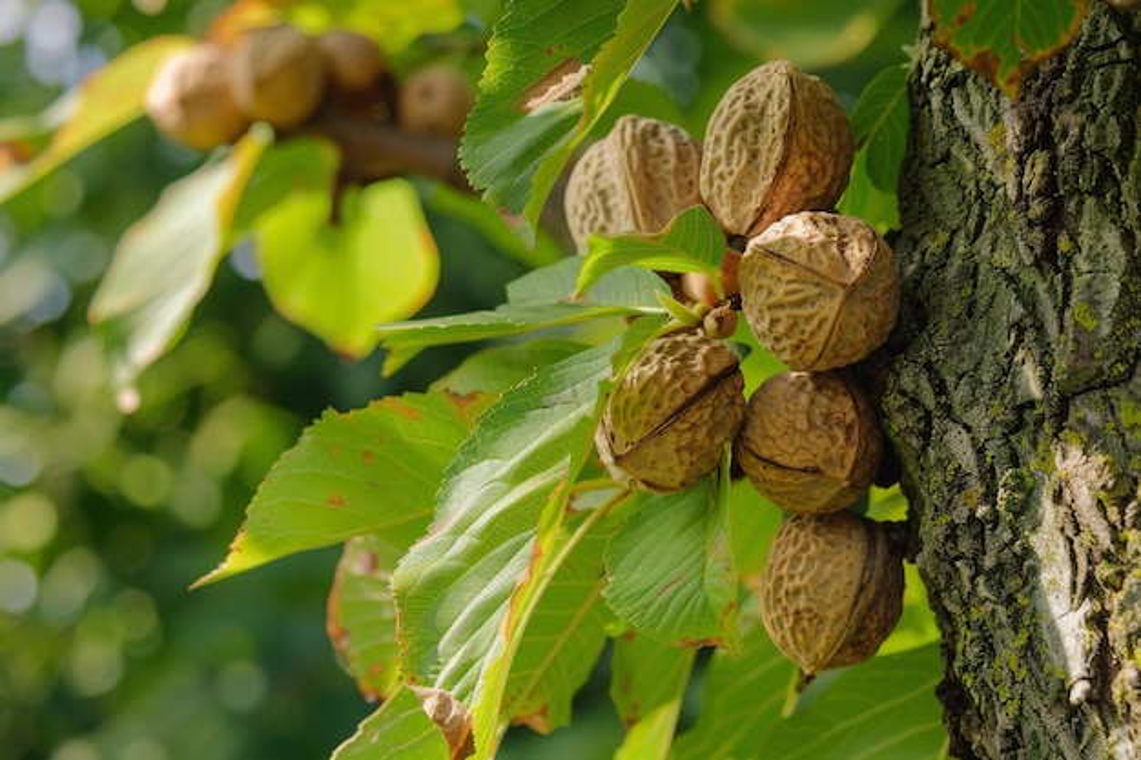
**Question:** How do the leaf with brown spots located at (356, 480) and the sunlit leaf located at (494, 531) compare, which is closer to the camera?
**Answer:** The sunlit leaf.

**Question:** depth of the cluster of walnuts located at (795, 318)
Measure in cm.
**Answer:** Around 46.3 cm.

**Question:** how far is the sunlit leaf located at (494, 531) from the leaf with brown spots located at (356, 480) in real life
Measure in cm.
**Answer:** Around 8.4 cm.

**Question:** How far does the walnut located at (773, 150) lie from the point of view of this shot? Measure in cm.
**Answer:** Around 48.6 cm.

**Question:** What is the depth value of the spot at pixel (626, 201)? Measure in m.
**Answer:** Around 0.521 m.

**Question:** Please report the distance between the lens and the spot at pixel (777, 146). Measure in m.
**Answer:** Around 0.485 m.

